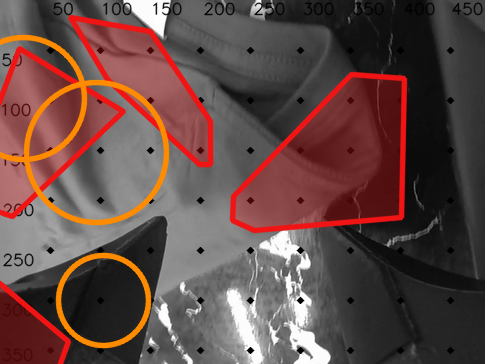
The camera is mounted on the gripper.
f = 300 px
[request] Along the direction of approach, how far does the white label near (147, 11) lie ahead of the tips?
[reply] 7.2 cm.
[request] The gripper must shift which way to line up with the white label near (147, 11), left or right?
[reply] Confirmed: left.
